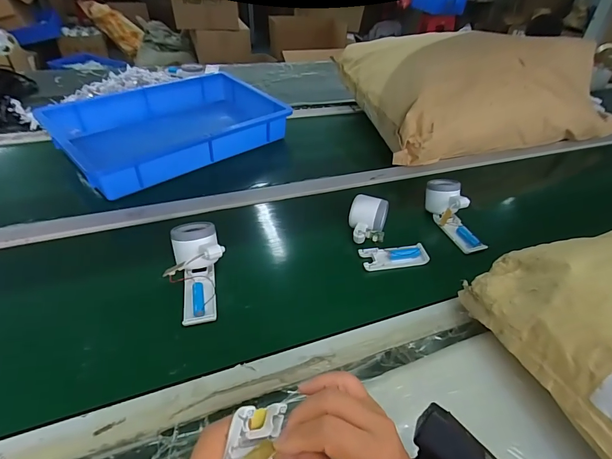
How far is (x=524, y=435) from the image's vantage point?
13.93 inches

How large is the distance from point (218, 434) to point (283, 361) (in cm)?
18.1

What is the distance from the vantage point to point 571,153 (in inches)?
35.47

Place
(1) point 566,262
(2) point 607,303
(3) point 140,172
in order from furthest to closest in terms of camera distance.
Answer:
(3) point 140,172, (1) point 566,262, (2) point 607,303

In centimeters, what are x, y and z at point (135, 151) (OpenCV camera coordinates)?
(-34.9, -16.2, 77.9)

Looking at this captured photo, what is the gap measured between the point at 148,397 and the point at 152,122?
68.2 cm

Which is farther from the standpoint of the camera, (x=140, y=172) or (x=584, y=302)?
(x=140, y=172)

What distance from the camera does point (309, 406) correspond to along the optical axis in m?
0.261

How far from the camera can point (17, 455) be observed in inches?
13.91

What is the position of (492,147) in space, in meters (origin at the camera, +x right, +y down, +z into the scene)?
(0.419, -0.184, 0.781)

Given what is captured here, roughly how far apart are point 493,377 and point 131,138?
81.9 cm

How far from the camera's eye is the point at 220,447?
242 millimetres

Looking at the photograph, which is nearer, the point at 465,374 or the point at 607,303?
the point at 607,303

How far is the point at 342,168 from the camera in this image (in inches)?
31.23

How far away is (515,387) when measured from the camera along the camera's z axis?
0.384m

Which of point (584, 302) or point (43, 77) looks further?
point (43, 77)

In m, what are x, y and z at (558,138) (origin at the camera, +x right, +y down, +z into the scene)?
(0.625, -0.224, 0.845)

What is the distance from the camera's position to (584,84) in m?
0.796

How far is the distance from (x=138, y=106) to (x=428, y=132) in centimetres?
64.4

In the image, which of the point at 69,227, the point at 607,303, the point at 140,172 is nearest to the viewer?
the point at 607,303

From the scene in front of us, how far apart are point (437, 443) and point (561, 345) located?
17.1cm

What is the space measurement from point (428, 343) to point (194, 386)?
27.3 centimetres

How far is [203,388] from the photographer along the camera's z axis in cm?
39.5
